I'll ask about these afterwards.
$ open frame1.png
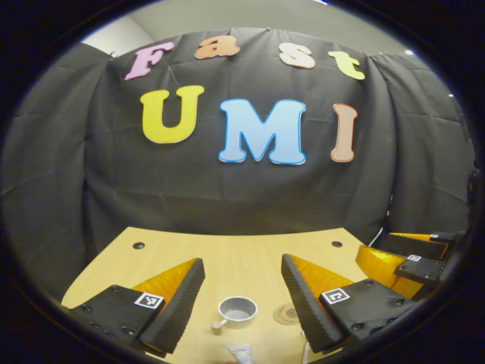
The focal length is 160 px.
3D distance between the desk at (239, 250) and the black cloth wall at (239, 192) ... 27.8 cm
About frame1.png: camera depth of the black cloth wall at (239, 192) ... 68.9 cm
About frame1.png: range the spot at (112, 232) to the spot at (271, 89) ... 124.2 cm
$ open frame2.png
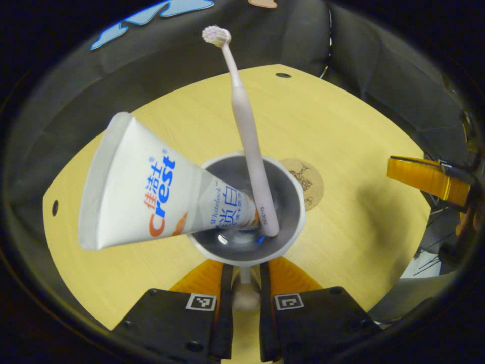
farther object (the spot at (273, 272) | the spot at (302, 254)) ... the spot at (302, 254)
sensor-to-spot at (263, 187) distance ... 11.1 cm
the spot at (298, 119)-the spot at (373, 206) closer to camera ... the spot at (373, 206)
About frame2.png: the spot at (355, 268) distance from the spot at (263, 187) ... 21.5 cm
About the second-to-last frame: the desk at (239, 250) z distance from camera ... 55.4 cm
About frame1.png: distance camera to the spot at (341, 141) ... 61.6 cm
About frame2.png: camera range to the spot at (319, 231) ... 19.3 cm
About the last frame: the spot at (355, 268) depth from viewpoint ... 16.0 cm
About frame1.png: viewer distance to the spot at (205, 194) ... 68.1 cm
